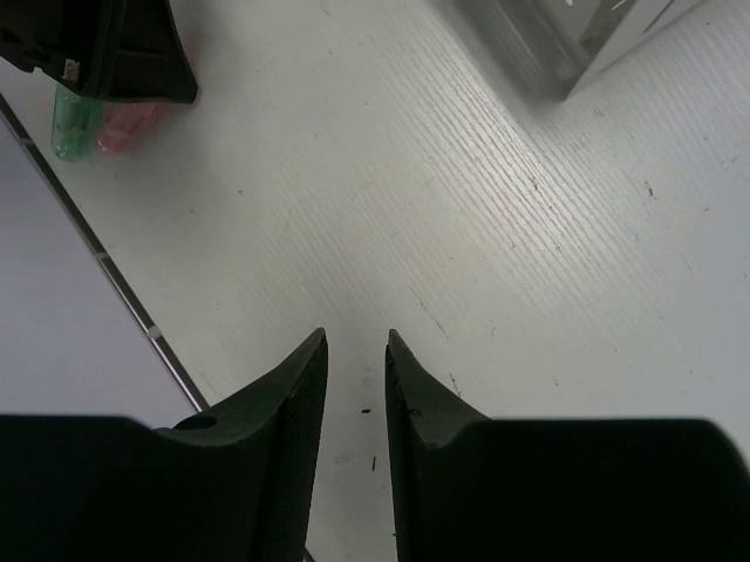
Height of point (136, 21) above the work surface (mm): 66
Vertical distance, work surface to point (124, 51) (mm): 70
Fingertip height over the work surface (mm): 129
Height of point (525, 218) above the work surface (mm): 0
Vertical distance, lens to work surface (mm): 274
